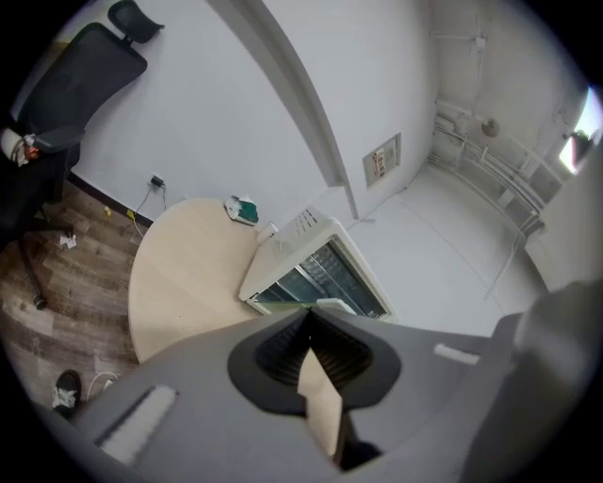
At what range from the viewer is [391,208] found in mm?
1706

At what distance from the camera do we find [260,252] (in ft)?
1.367

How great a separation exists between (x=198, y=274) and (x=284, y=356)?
0.260 m

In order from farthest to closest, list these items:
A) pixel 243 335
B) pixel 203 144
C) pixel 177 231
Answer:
pixel 203 144 > pixel 177 231 > pixel 243 335

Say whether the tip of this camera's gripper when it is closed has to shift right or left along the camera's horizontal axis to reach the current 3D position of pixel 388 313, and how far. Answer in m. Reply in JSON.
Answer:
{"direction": "right", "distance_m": 0.243}

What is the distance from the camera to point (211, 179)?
31.19 inches

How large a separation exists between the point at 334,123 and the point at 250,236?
2.897ft

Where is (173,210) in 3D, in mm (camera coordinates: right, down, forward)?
(-311, -71, 265)

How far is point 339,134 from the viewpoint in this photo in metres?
0.833

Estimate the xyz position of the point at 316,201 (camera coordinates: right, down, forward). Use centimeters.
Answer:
(12.0, -38.5, 136.0)

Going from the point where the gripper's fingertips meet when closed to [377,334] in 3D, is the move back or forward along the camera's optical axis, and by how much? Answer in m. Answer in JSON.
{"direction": "back", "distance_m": 0.053}

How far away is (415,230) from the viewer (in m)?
1.484

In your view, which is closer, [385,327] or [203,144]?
[385,327]

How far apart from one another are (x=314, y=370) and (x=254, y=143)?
1123 millimetres

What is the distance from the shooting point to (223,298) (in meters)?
0.257

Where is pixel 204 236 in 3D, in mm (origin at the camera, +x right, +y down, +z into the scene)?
(-255, -11, 323)

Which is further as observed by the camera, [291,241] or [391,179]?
[391,179]

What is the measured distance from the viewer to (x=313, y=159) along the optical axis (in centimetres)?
104.5

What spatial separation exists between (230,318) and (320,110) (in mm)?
1092

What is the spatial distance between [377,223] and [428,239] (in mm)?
666

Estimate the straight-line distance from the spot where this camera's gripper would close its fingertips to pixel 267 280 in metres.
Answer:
0.175

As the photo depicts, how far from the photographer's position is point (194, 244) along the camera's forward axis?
275 millimetres

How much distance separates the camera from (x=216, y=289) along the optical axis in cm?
25.6

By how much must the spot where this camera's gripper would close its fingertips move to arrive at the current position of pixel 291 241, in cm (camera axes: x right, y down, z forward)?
(-3.4, -5.0, 18.9)

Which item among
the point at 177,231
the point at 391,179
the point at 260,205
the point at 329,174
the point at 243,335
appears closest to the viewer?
the point at 243,335

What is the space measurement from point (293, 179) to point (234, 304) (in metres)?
1.042

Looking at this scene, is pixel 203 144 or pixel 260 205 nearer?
pixel 203 144
